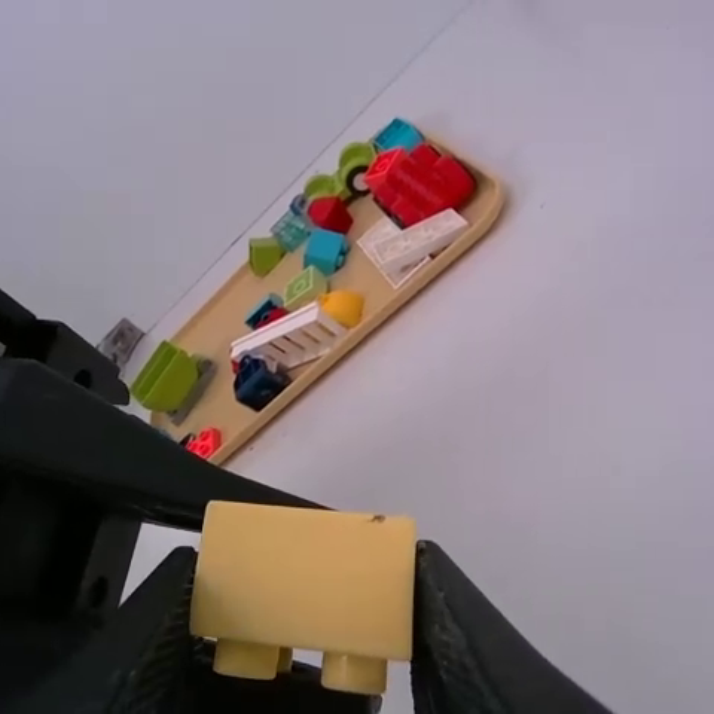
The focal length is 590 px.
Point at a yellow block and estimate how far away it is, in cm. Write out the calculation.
Location: (305, 571)
Opposite edges: (192, 589), (413, 608)
Size in pixels = √((413 - 192)² + (608 - 589)²) = 222 px
Real size ≈ 3.2 cm
Depth = focal length · real size / size in pixels = 590 · 3.2 / 222 = 8.5 cm
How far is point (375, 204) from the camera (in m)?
0.530
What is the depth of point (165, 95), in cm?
67.1
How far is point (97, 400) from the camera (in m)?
0.110
